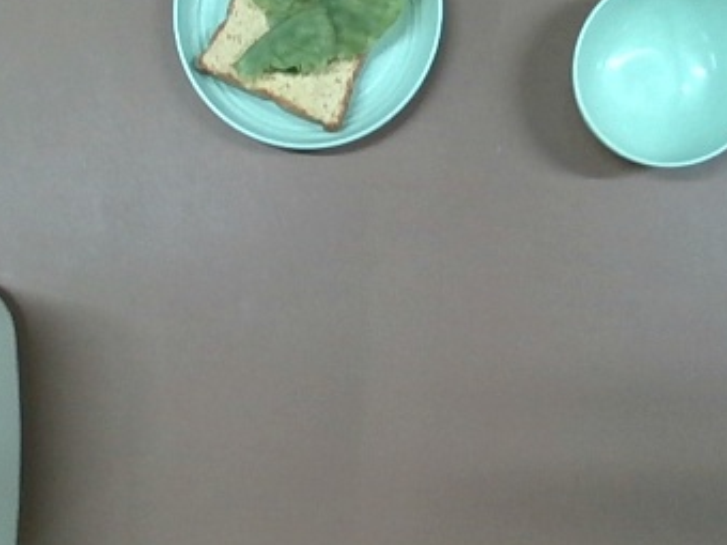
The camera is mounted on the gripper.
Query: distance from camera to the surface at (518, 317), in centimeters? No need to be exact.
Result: 65 centimeters
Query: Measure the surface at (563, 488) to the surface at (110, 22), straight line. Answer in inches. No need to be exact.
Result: 20 inches
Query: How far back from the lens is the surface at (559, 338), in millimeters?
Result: 645 millimeters
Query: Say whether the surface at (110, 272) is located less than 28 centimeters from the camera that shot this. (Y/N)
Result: N
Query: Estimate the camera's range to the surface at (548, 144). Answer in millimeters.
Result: 646 millimeters
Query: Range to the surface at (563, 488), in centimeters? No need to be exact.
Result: 64 centimeters
